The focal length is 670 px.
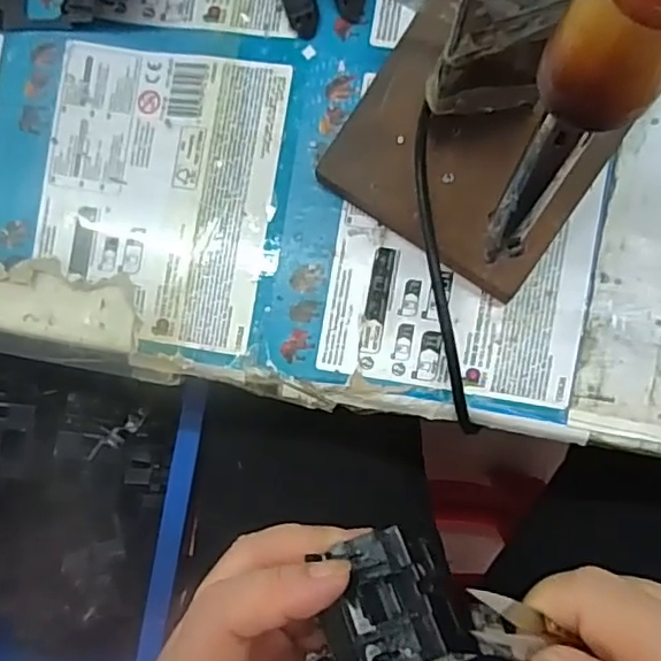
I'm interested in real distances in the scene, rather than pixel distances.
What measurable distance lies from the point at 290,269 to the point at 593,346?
0.134 meters

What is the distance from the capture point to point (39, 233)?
1.028ft

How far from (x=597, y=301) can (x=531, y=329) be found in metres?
0.029

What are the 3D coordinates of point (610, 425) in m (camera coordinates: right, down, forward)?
(0.117, 0.041, 0.287)

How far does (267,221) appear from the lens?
0.309 metres

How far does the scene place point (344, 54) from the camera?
31.2 centimetres

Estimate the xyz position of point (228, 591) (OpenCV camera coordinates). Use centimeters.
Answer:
(-3.2, 8.1, 19.9)

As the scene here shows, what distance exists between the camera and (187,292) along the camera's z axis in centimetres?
30.7

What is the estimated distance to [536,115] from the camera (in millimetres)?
282

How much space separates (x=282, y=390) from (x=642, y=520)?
290 mm

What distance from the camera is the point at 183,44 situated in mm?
320

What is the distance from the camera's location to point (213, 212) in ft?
1.015

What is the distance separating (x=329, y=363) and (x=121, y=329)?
0.325 feet

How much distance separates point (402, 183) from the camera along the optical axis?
292 millimetres

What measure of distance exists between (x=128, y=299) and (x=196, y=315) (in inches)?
1.30

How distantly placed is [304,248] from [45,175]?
5.08 inches

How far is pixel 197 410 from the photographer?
1.499ft

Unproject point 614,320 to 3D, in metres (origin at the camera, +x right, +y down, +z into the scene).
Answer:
(0.118, -0.003, 0.290)
